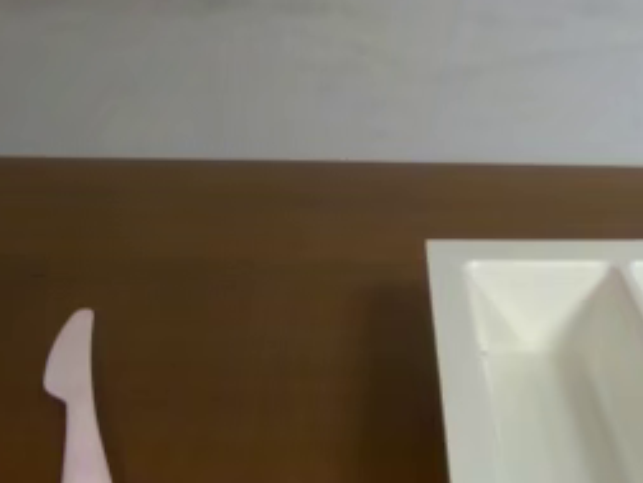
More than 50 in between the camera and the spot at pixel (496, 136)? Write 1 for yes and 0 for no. 0
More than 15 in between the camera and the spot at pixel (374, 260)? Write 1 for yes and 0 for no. 1
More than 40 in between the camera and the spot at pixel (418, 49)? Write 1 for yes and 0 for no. 0
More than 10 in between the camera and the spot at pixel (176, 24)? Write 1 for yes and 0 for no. 1
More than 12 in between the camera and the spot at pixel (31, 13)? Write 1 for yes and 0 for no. 1
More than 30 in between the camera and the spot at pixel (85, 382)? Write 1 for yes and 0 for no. 0
